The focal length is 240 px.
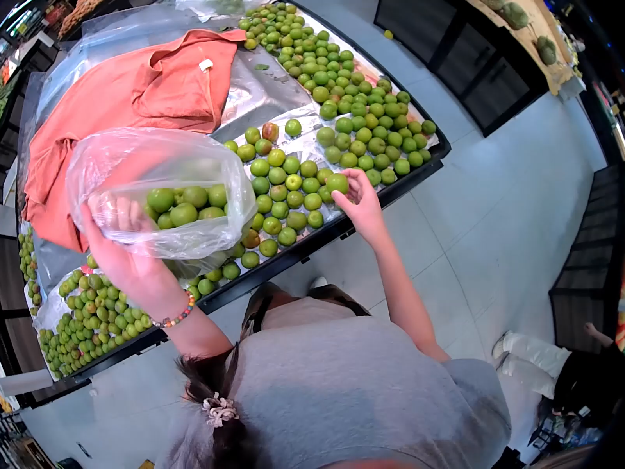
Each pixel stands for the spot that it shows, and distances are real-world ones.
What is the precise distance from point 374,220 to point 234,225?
0.222m

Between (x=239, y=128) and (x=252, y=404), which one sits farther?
(x=239, y=128)

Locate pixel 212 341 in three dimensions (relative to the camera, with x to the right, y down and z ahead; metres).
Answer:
(-0.132, 0.145, 0.281)

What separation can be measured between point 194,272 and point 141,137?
0.187 meters

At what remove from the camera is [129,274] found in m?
0.173

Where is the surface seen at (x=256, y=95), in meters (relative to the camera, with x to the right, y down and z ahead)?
(-0.118, -0.307, 0.458)

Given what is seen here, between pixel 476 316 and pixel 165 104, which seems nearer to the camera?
pixel 165 104

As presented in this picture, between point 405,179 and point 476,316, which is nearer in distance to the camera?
point 405,179

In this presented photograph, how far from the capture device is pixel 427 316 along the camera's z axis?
1.213 feet

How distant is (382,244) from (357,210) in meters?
0.067

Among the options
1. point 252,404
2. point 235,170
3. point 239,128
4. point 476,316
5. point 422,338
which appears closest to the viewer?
point 252,404

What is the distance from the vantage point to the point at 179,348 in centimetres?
24.9

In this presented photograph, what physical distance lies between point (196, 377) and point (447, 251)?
1660 mm

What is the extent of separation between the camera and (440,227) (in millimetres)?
1465

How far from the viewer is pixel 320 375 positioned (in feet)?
0.657

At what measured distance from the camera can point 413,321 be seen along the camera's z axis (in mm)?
361

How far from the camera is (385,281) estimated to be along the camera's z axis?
0.387 m

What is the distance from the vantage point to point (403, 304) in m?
0.369

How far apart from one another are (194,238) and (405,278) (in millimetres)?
323

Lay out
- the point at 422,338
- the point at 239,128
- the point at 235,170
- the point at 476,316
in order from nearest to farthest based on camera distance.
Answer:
1. the point at 235,170
2. the point at 422,338
3. the point at 239,128
4. the point at 476,316

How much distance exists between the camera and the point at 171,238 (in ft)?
0.677

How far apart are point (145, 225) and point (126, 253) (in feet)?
0.113

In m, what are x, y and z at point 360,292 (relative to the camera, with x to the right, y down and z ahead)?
(0.289, 0.340, 1.389)
